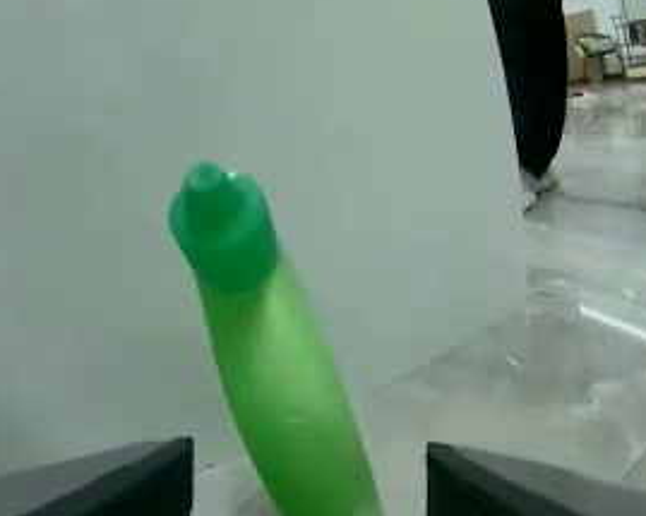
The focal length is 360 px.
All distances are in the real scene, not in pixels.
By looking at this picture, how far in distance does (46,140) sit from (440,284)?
325 mm

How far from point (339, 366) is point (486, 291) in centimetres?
16.8

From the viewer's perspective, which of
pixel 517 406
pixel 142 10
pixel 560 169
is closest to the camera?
pixel 142 10

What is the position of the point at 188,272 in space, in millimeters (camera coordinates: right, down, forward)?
(-92, 10, 237)

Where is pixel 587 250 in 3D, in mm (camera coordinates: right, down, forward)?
(365, -12, 445)

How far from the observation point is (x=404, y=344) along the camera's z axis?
327 millimetres

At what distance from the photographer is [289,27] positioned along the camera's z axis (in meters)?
0.220

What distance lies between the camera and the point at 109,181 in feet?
0.667

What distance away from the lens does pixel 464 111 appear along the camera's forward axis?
0.950 feet

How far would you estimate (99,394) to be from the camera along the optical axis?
0.760 ft

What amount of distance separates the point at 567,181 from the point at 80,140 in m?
0.896

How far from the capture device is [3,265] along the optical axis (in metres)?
0.187

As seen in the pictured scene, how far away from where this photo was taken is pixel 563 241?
492 millimetres

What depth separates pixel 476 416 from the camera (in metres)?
0.269

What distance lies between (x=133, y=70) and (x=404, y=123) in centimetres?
19.5

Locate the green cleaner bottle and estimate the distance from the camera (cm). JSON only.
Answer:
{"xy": [282, 373], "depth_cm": 11.2}

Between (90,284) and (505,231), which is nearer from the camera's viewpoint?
(90,284)
